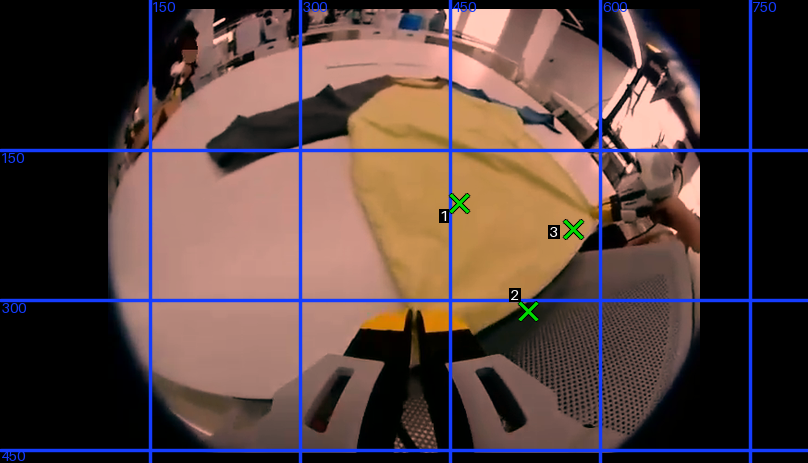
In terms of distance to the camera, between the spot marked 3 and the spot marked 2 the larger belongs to the spot marked 3.
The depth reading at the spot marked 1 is 0.176 meters.
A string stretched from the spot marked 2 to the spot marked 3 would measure 0.146 meters.
